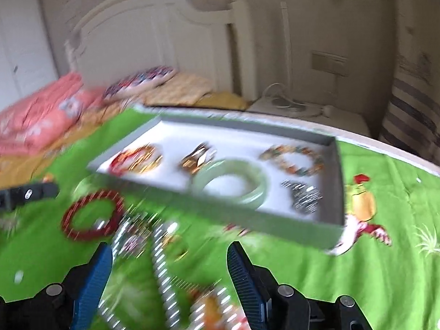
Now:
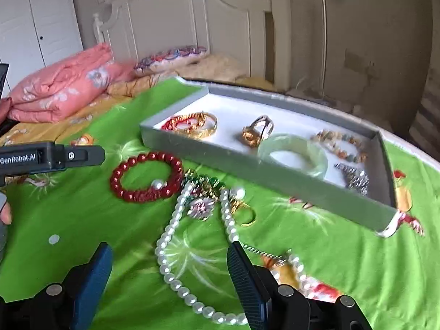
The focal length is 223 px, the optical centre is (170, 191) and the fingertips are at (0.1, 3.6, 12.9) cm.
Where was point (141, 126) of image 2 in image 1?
[89, 166]
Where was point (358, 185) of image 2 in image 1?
[305, 201]
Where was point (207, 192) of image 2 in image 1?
[141, 230]
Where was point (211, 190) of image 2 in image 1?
[144, 227]
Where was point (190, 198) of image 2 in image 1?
[126, 235]
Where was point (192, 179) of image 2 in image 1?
[131, 216]
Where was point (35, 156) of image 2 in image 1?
out of view
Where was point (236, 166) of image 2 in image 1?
[175, 198]
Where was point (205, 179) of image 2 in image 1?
[140, 216]
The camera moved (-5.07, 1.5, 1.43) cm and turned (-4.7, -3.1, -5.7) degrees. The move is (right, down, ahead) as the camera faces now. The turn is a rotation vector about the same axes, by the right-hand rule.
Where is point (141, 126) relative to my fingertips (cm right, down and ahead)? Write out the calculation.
Same point in image 1: (89, 166)
Lens distortion: too large to triangulate
Estimated depth ≈ 25.6 cm
Right of the camera ≈ -3.4 cm
Down from the camera ≈ -7.8 cm
Offset = (right, down, depth) - fingertips = (-3.4, -7.8, 25.6) - (0.1, 3.6, 12.9) = (-3.5, -11.4, 12.7) cm
Between the fingers? no
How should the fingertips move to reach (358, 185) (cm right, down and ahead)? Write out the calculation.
Same point in image 1: (305, 201)
Lens distortion: too large to triangulate
Estimated depth ≈ 16.7 cm
Right of the camera ≈ 19.1 cm
Down from the camera ≈ -0.7 cm
Offset = (right, down, depth) - fingertips = (19.1, -0.7, 16.7) - (0.1, 3.6, 12.9) = (19.0, -4.3, 3.8) cm
Between the fingers? no
